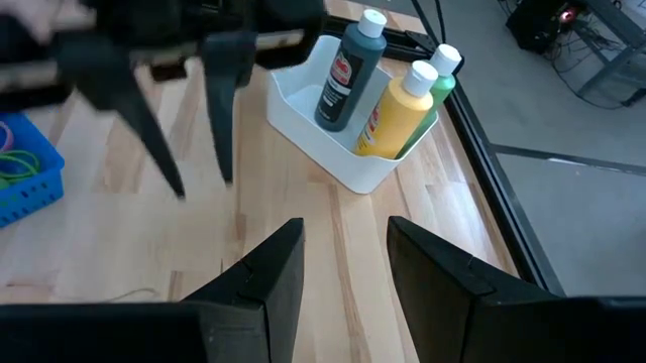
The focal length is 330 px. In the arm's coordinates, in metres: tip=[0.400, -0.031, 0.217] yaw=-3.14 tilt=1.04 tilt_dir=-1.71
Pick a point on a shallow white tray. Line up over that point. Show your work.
Shallow white tray: pixel (297, 82)
Spot straight below the gripper: (273, 361)
Offset right in the image: about -0.003 m
Offset up in the image: about 0.346 m
Image right, in the arm's axes = (cos(yaw), sin(yaw)) = (cos(-3.14), sin(-3.14)) = (-1.000, -0.002)
Image up, in the arm's axes = (-sin(yaw), cos(yaw)) = (0.002, -1.000)
Move = offset right * image right + offset up * image up = -0.003 * (-1.000, -0.002) + 0.346 * (0.002, -1.000) = (0.004, -0.346) m
Goal = tip + move = (0.400, -0.031) + (0.004, -0.346) = (0.404, -0.377) m
Length of the move = sqrt(0.004^2 + (-0.346)^2) = 0.346 m
Lined up before the move (within 0.02 m)? 0.346 >= 0.02, so no
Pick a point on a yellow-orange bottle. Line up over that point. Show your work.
Yellow-orange bottle: pixel (405, 104)
Spot straight below the gripper: (273, 361)
Offset right in the image: about 0.089 m
Offset up in the image: about 0.196 m
Image right, in the arm's axes = (cos(yaw), sin(yaw)) = (cos(-3.14), sin(-3.14)) = (-1.000, -0.002)
Image up, in the arm's axes = (-sin(yaw), cos(yaw)) = (0.002, -1.000)
Move = offset right * image right + offset up * image up = 0.089 * (-1.000, -0.002) + 0.196 * (0.002, -1.000) = (-0.089, -0.196) m
Goal = tip + move = (0.400, -0.031) + (-0.089, -0.196) = (0.311, -0.227) m
Length of the move = sqrt((-0.089)^2 + (-0.196)^2) = 0.215 m
Lined up before the move (within 0.02 m)? 0.215 >= 0.02, so no
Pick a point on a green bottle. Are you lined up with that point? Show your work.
Green bottle: pixel (445, 61)
Spot straight below the gripper: (273, 361)
Offset right in the image: about 0.135 m
Offset up in the image: about 0.255 m
Image right, in the arm's axes = (cos(yaw), sin(yaw)) = (cos(-3.14), sin(-3.14)) = (-1.000, -0.002)
Image up, in the arm's axes = (-sin(yaw), cos(yaw)) = (0.002, -1.000)
Move = offset right * image right + offset up * image up = 0.135 * (-1.000, -0.002) + 0.255 * (0.002, -1.000) = (-0.134, -0.255) m
Goal = tip + move = (0.400, -0.031) + (-0.134, -0.255) = (0.266, -0.286) m
Length of the move = sqrt((-0.134)^2 + (-0.255)^2) = 0.288 m
Lined up (within 0.02 m)? 0.288 >= 0.02, so no
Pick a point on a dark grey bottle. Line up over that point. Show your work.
Dark grey bottle: pixel (361, 46)
Spot straight below the gripper: (273, 361)
Offset right in the image: about 0.052 m
Offset up in the image: about 0.283 m
Image right, in the arm's axes = (cos(yaw), sin(yaw)) = (cos(-3.14), sin(-3.14)) = (-1.000, -0.002)
Image up, in the arm's axes = (-sin(yaw), cos(yaw)) = (0.002, -1.000)
Move = offset right * image right + offset up * image up = 0.052 * (-1.000, -0.002) + 0.283 * (0.002, -1.000) = (-0.051, -0.283) m
Goal = tip + move = (0.400, -0.031) + (-0.051, -0.283) = (0.349, -0.314) m
Length of the move = sqrt((-0.051)^2 + (-0.283)^2) = 0.288 m
Lined up before the move (within 0.02 m)? 0.288 >= 0.02, so no
